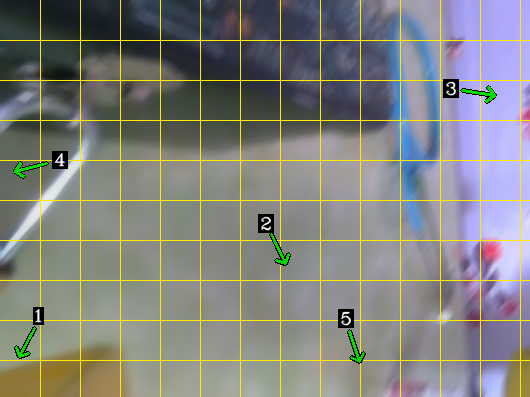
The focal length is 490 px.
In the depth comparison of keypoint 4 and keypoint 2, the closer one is keypoint 4.
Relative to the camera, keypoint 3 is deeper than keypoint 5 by 12.0 inches.
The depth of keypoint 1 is 6.1 inches.
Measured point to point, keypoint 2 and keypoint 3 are 20.1 inches apart.
